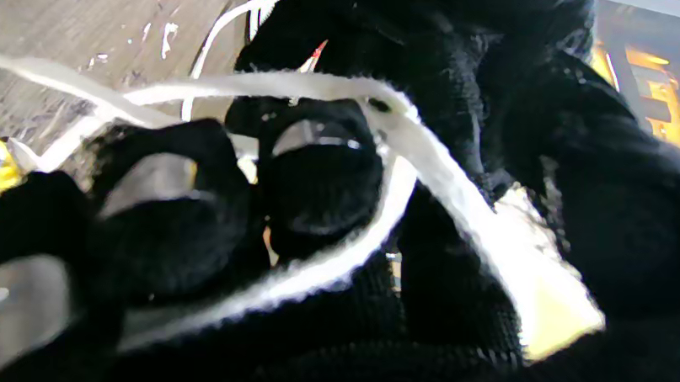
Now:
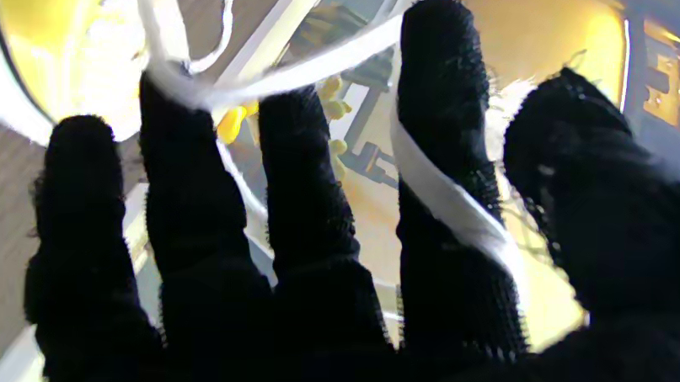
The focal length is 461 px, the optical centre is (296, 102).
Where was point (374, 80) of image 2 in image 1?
hidden
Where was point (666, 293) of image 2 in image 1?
on the gripper
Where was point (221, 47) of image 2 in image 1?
hidden
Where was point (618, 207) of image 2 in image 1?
on the gripper
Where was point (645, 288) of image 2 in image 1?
on the gripper
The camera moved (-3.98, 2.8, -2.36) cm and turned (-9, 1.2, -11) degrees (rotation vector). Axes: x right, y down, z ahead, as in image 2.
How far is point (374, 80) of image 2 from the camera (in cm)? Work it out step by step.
Match in image 1: hidden, so can't triangulate
Estimated depth ≈ 58.7 cm
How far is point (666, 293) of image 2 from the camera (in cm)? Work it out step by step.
Match in image 1: it moves with the camera, so can't triangulate
Estimated depth ≈ 5.5 cm
